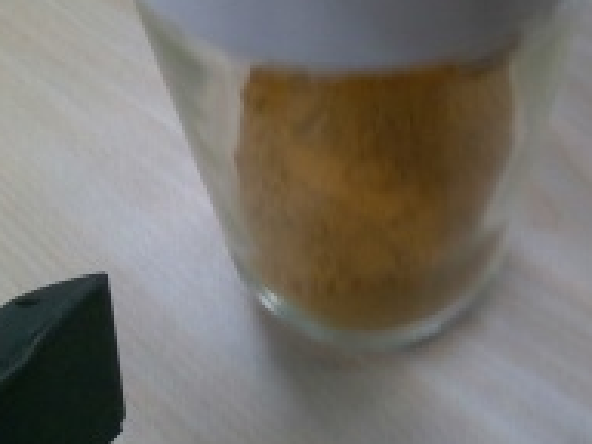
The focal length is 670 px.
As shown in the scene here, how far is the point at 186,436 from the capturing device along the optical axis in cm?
10.6

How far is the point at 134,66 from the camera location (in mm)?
156

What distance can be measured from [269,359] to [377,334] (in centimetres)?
2.1

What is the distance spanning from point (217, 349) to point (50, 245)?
4.0 centimetres

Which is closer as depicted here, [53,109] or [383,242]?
[383,242]

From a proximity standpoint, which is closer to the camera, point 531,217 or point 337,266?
point 337,266

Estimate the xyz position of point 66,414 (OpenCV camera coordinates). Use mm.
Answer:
(-21, 18, 62)

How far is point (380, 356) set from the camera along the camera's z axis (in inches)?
4.32

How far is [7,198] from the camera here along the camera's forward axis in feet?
0.450

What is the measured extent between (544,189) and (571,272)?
0.018 metres

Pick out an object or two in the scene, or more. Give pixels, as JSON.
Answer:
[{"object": "jar", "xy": [374, 177]}]

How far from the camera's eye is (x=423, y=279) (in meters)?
0.089

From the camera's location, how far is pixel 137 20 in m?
0.165

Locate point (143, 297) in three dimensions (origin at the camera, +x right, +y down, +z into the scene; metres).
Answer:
(-0.026, 0.013, 0.121)

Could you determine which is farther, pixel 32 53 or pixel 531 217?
pixel 32 53

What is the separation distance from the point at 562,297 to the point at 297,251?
53 millimetres

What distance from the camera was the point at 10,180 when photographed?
0.140 metres

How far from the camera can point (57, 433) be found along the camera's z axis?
0.061m
